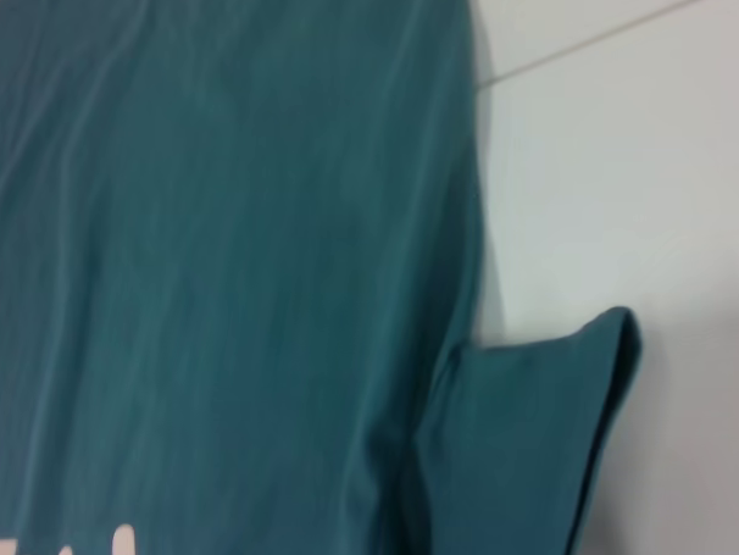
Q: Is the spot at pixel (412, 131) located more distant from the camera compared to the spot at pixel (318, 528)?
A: yes
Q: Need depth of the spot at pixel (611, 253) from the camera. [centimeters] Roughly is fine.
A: 26 cm
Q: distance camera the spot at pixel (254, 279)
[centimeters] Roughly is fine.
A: 34 cm
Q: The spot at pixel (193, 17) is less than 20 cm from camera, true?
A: no
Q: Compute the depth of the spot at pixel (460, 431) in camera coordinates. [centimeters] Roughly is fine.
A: 26 cm
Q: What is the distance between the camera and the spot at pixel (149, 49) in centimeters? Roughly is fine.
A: 48 cm
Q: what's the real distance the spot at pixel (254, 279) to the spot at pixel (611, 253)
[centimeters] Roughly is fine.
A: 16 cm
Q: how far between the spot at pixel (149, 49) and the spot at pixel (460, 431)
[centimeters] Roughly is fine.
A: 35 cm
